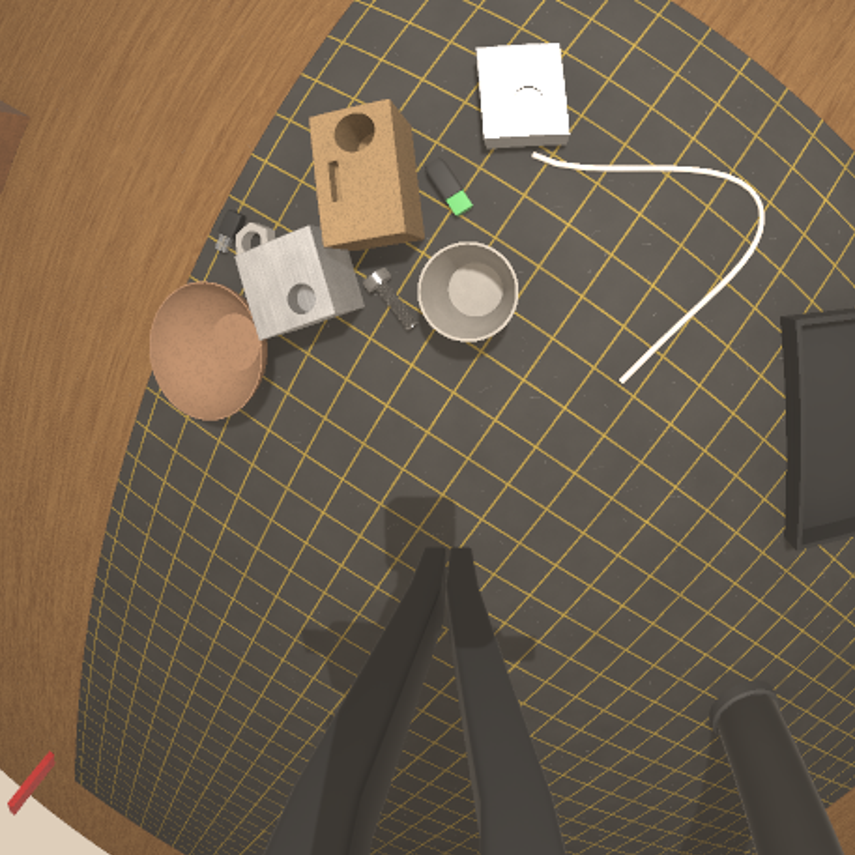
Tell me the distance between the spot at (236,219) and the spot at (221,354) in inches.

5.1

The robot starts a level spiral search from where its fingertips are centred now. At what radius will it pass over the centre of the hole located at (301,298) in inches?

6.2

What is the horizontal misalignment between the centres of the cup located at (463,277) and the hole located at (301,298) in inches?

4.8

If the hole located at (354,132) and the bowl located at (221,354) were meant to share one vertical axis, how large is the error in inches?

8.6

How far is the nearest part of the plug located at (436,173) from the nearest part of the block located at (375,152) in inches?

0.4

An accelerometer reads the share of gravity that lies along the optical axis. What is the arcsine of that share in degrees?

71

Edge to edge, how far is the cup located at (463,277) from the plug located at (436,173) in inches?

1.5

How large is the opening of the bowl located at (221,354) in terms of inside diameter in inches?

4.6

